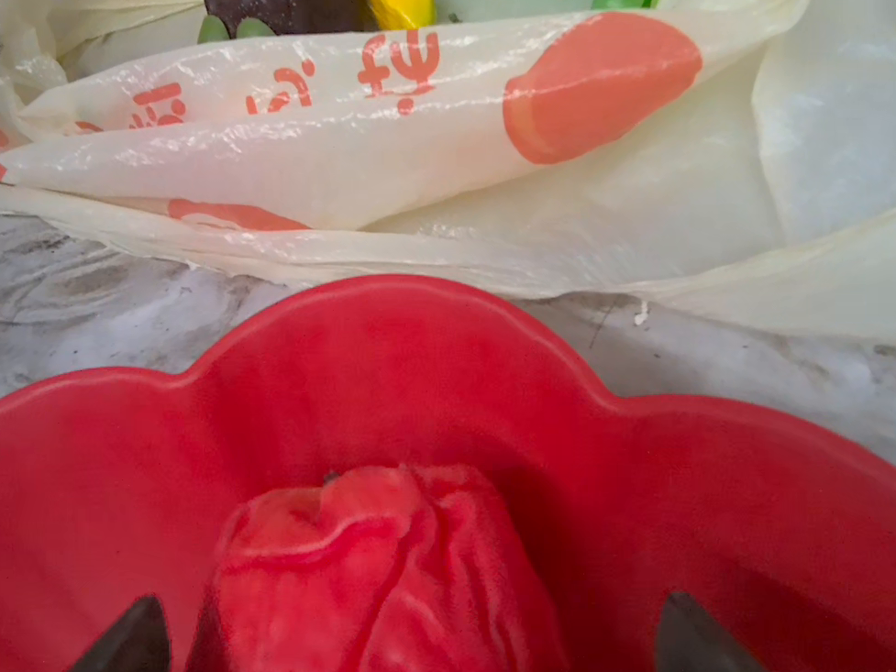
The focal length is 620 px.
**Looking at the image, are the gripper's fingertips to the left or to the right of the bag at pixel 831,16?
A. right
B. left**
B.

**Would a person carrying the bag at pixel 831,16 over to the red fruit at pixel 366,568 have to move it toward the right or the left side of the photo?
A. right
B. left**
B.

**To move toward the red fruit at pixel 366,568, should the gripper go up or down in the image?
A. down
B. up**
B.

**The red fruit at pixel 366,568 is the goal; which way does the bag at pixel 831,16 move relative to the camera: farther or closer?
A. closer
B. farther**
A.

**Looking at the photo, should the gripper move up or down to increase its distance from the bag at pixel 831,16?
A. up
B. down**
B.

